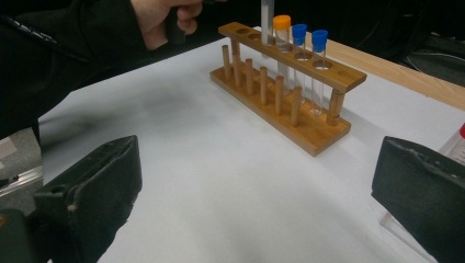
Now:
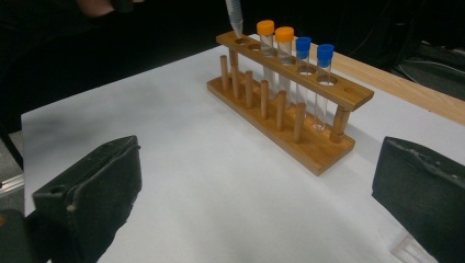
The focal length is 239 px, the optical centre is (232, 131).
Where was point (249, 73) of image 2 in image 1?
[249, 62]
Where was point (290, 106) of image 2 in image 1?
[289, 93]
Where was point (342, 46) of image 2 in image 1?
[349, 39]
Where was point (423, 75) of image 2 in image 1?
[432, 66]
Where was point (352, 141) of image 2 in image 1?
[348, 124]
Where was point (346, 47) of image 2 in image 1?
[353, 40]
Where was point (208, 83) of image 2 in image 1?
[212, 73]
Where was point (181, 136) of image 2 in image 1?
[185, 122]
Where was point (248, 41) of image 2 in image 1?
[248, 31]
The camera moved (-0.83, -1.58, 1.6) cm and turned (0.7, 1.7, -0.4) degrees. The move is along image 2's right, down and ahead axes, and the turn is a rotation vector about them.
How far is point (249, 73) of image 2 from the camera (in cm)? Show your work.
Match in image 1: (249, 62)
Lens distortion: small
Corrected for the turn = (249, 62) rotated by (-0.7, -1.7, 0.4) degrees = (242, 65)
Parallax in y = 65 − 73 = -8 px, too small to triangulate
Depth ≈ 30.8 cm
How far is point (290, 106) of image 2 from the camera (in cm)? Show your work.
Match in image 1: (289, 93)
Lens distortion: small
Corrected for the turn = (289, 93) rotated by (-0.7, -1.7, 0.4) degrees = (282, 97)
Parallax in y = 97 − 106 = -9 px, too small to triangulate
Depth ≈ 34.3 cm
